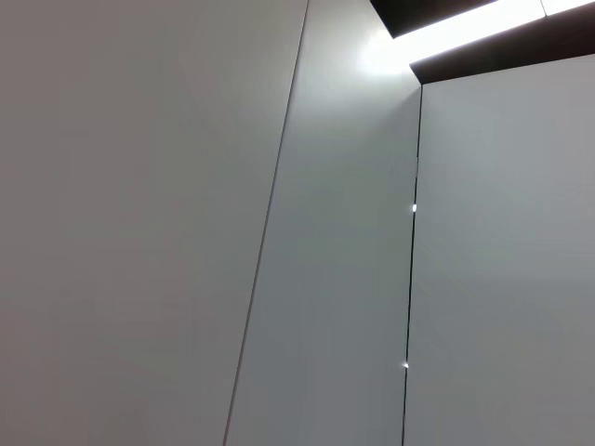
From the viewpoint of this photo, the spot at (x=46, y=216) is 40.4 cm away.
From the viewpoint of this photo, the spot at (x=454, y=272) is 97.4 cm away.
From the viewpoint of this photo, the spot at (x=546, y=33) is 269.1 cm away.
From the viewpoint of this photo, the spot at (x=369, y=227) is 88.2 cm away.
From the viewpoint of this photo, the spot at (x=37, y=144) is 40.3 cm away.
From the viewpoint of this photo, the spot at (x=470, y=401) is 87.2 cm away.
